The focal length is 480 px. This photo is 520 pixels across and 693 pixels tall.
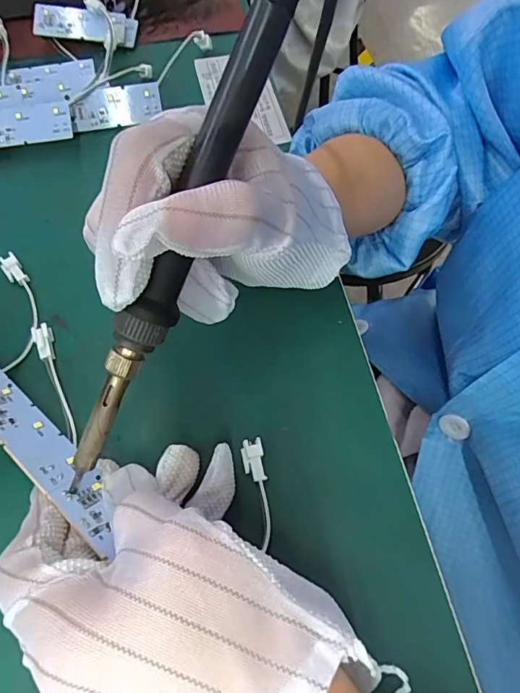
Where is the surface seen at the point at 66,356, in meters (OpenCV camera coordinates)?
(-0.101, 0.005, 0.243)

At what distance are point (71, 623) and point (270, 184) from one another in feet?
0.48

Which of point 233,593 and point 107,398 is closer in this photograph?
point 233,593

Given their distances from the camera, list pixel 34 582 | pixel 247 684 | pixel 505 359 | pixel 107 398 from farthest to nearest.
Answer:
pixel 505 359 → pixel 107 398 → pixel 34 582 → pixel 247 684

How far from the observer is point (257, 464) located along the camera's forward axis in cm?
21.9

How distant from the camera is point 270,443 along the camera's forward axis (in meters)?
0.23

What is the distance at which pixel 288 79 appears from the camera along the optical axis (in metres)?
0.89

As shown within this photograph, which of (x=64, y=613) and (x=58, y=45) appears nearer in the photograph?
(x=64, y=613)

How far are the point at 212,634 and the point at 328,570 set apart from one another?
0.09 metres

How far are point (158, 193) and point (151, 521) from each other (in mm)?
105

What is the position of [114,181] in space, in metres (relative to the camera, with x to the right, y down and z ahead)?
(-0.045, -0.051, 0.144)

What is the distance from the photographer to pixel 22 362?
0.23m

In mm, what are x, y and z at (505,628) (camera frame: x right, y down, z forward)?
(161, 185, 330)

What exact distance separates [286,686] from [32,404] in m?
0.16

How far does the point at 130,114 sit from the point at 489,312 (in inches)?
10.26

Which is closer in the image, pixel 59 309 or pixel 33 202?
pixel 59 309

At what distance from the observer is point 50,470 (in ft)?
0.64

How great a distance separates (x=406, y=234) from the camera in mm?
279

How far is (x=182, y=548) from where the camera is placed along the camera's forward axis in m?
0.14

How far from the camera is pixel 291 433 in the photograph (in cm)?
23.1

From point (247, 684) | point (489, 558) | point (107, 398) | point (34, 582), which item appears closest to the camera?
point (247, 684)

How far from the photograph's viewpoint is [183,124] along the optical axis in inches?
5.94

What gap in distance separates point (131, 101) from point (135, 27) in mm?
91
